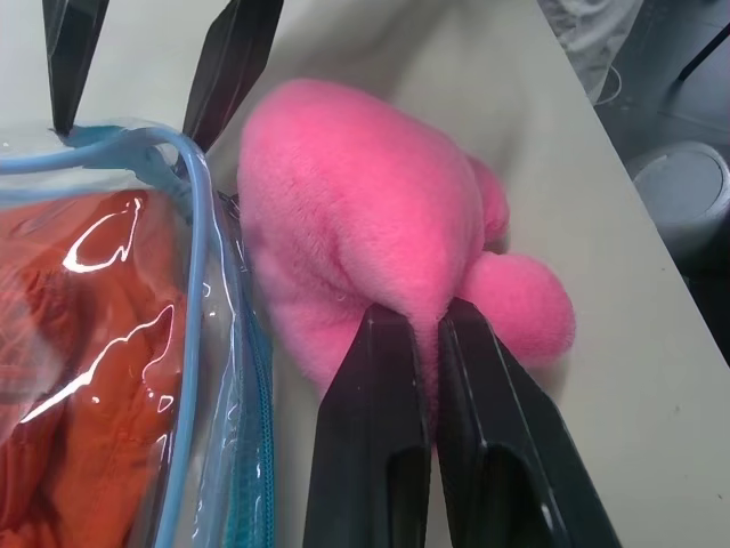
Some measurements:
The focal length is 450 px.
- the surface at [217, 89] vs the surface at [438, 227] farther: the surface at [217, 89]
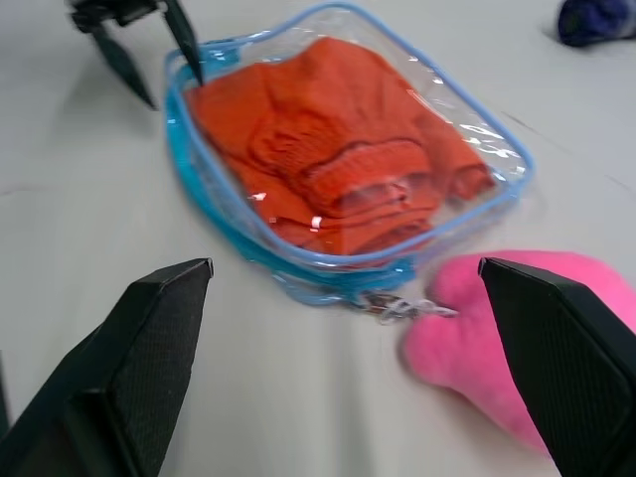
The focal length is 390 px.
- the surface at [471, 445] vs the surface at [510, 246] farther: the surface at [510, 246]
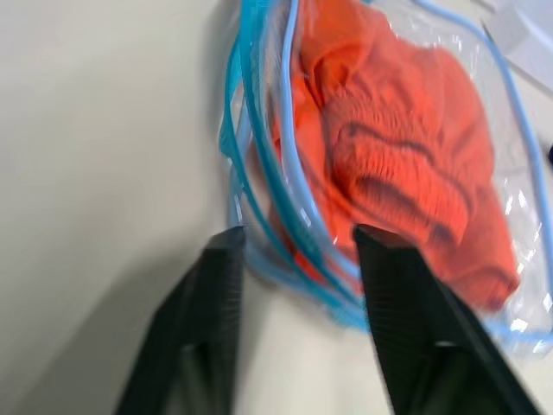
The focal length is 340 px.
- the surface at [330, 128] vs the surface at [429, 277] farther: the surface at [330, 128]
